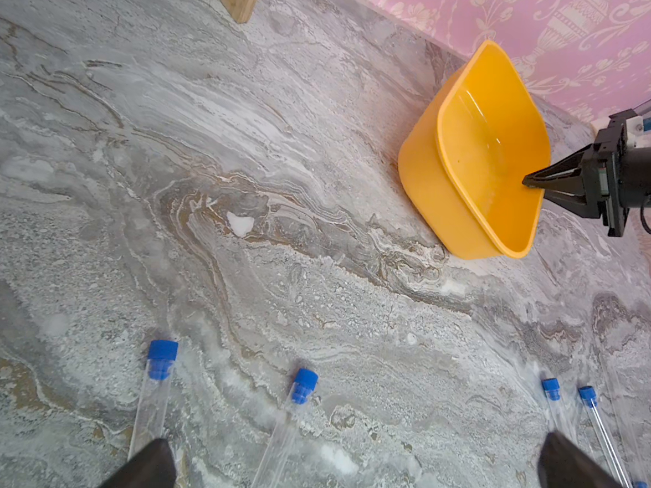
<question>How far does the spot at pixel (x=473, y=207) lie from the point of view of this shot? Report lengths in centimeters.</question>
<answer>about 32.0 cm</answer>
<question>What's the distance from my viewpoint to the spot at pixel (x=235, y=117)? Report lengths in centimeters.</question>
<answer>about 32.6 cm</answer>
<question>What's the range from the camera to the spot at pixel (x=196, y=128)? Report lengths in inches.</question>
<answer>about 12.1 in</answer>
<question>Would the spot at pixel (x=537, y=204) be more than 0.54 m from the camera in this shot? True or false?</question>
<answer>false</answer>
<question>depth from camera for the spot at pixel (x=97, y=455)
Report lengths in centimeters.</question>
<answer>about 21.4 cm</answer>
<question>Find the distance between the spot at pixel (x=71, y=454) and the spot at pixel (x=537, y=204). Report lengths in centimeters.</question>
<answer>about 43.6 cm</answer>
